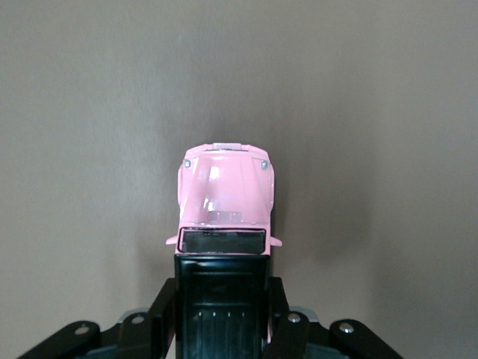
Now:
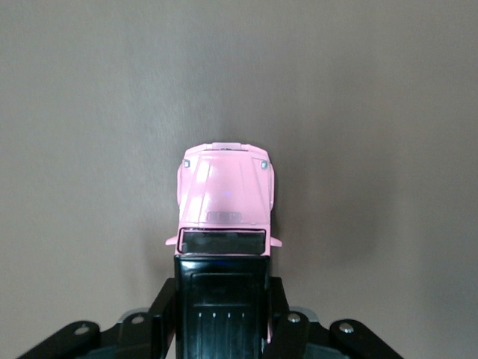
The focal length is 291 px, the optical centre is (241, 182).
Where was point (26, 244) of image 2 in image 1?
out of view
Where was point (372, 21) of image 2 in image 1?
[363, 290]
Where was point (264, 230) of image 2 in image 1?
moved
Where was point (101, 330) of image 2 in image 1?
on the gripper
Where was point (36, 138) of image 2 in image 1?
out of view
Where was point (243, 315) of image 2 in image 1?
moved
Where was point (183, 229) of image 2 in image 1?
moved
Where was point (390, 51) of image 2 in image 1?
[378, 315]
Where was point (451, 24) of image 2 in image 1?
[431, 294]
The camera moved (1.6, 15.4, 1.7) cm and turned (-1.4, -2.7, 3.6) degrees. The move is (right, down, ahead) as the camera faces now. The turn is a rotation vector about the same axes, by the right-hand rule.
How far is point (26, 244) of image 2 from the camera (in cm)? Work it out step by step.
Same point in image 1: out of view, so can't triangulate
Estimated depth ≈ 17.2 cm
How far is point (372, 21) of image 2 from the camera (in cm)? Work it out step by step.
Same point in image 1: (363, 290)
Lens distortion: small
With the camera's turn undone = (363, 290) rotated by (1.4, 2.7, -3.6) degrees = (385, 276)
Shift in y = 276 − 21 = 255 px
Pixels from centre = 276 − 182 = 94 px
Depth = (focal length × move down − pixels from centre × move ahead) ÷ shift = (291 × 15.4 − 94 × 1.7) ÷ 255 = (4481.4 − 159.8) ÷ 255 = 4321.6 ÷ 255 = 16.9 cm
